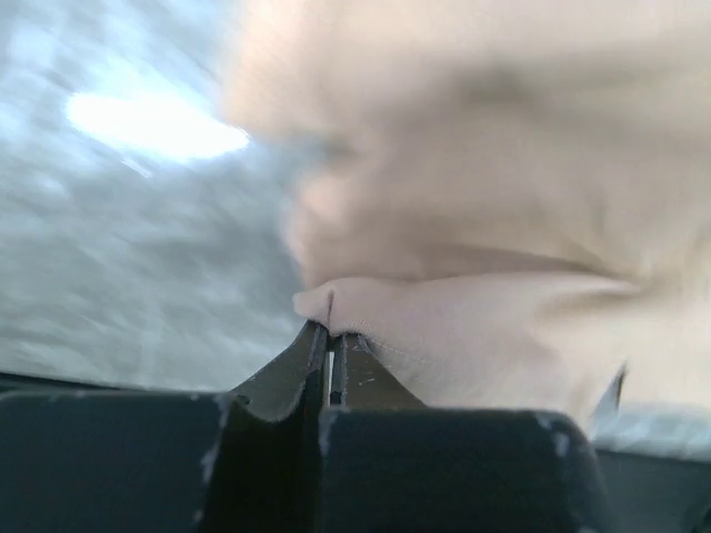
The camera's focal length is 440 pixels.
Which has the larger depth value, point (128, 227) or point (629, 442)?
Point (629, 442).
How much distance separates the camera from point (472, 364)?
Approximately 20.5 cm.
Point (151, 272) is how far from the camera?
Approximately 19.2 cm.
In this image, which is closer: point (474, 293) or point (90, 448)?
Point (90, 448).
